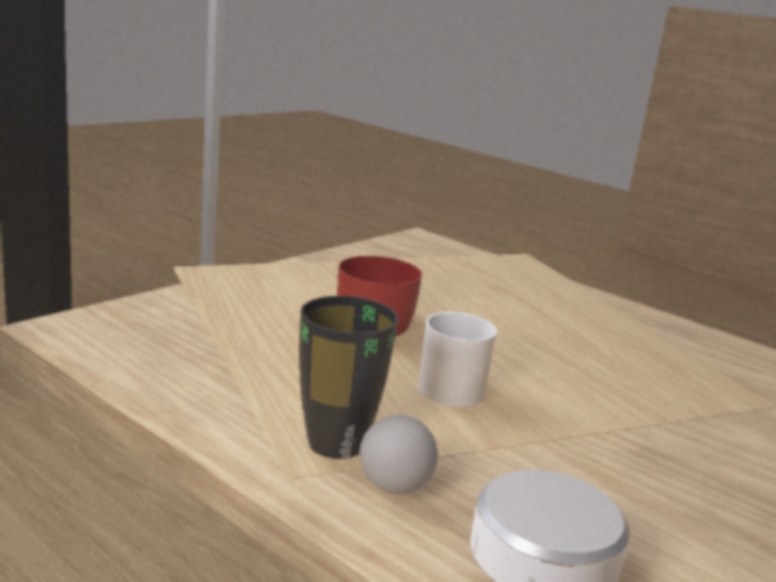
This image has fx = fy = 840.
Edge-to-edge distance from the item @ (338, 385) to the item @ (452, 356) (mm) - 72 mm
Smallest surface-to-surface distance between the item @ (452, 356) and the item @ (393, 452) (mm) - 98 mm
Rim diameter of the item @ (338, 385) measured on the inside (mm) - 60 mm
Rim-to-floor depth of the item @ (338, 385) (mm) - 94 mm
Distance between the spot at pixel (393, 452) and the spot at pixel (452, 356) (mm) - 142 mm
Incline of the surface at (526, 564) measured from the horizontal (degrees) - 90 deg
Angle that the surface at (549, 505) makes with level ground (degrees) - 0 deg
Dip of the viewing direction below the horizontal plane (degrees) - 21 deg
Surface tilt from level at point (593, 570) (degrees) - 89 deg
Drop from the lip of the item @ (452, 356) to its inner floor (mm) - 51 mm
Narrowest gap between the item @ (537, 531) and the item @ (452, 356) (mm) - 134 mm
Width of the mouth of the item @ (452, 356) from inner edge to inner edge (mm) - 52 mm
